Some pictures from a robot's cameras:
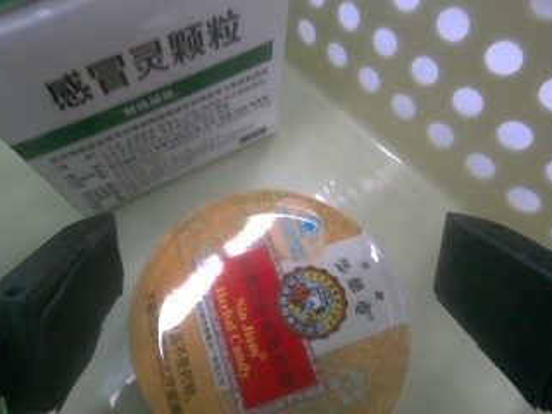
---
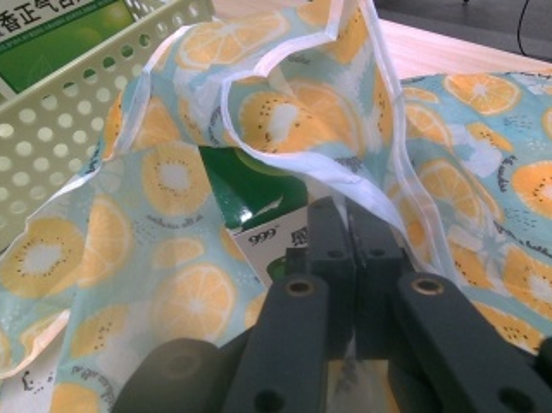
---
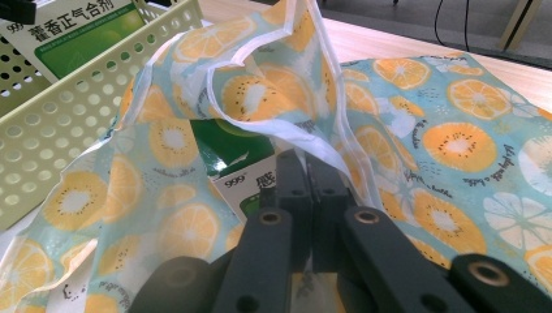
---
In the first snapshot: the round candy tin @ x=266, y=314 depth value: 9.4 cm
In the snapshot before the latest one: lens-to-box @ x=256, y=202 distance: 13.2 cm
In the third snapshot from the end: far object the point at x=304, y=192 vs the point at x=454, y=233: the point at x=304, y=192
